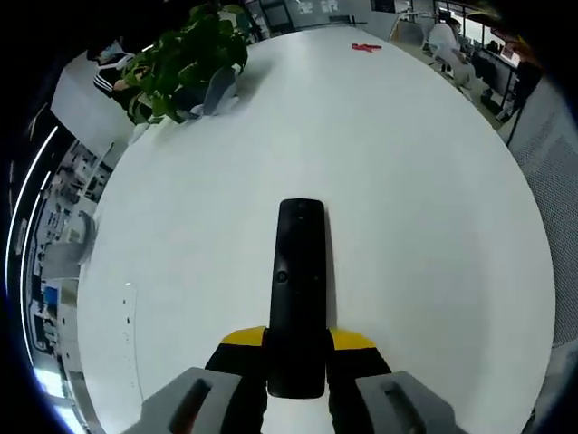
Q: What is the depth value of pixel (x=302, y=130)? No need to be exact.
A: 23 cm
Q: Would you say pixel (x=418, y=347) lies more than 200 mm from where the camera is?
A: nope
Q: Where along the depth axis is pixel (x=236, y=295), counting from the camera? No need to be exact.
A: 16 cm
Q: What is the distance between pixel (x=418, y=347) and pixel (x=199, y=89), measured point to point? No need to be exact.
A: 51 cm
